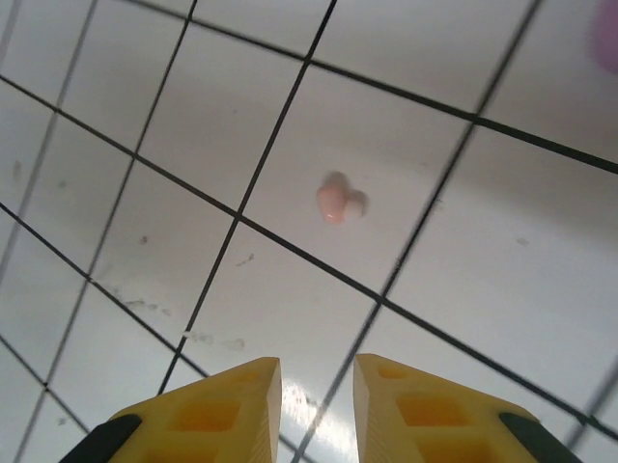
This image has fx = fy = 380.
How far forward, along the gripper's axis, is the loose pink earbud seen at (338, 201) from the tips of the jaws? (in m) Answer in JSON. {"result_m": 0.12}
Tell me whether the loose pink earbud seen at (338, 201) is left or right of the end effector. Answer in JSON. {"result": "right"}
